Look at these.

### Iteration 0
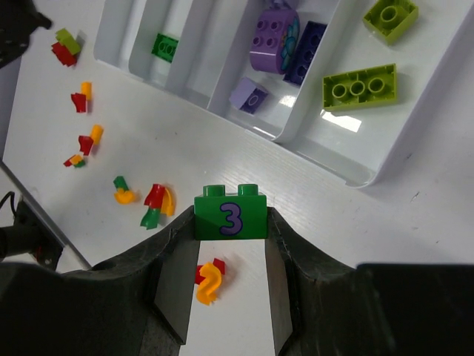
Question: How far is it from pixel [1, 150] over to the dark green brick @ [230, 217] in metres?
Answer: 0.882m

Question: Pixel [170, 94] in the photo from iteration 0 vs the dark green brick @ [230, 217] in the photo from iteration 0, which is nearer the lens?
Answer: the dark green brick @ [230, 217] in the photo from iteration 0

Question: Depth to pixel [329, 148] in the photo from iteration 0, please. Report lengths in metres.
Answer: 0.299m


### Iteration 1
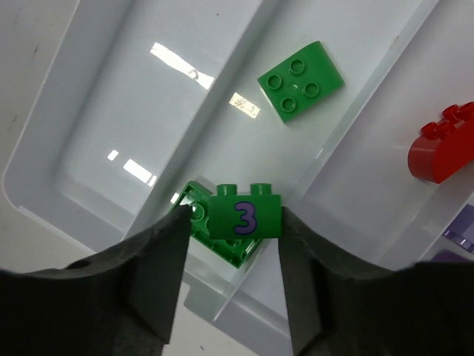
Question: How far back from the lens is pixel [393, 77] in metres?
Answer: 0.187m

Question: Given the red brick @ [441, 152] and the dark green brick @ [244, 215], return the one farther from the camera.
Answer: the red brick

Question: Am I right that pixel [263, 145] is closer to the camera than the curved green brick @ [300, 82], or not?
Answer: nope


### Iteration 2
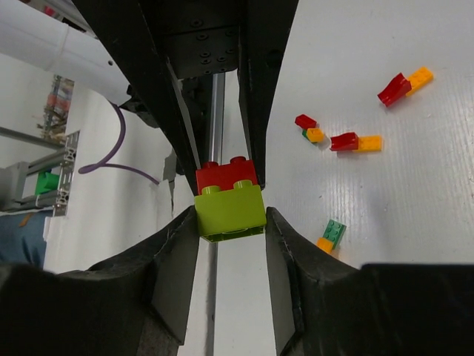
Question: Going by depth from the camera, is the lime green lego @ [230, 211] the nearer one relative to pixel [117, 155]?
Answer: yep

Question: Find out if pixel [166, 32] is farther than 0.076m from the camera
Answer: yep

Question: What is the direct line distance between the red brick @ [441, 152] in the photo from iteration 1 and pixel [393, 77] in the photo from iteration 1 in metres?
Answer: 0.058m

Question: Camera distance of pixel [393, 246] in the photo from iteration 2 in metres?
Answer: 0.307m

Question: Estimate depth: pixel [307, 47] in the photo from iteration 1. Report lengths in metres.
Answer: 0.174m

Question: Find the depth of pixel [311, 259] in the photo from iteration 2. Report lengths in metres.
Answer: 0.080m

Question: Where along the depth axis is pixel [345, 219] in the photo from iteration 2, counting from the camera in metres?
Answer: 0.343m

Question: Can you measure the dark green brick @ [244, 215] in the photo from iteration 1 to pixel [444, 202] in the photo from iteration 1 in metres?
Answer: 0.135m

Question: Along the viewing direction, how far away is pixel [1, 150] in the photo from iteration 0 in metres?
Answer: 0.751m

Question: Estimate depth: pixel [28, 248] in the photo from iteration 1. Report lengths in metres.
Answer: 0.244m

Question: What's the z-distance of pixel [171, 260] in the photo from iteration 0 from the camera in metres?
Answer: 0.088m

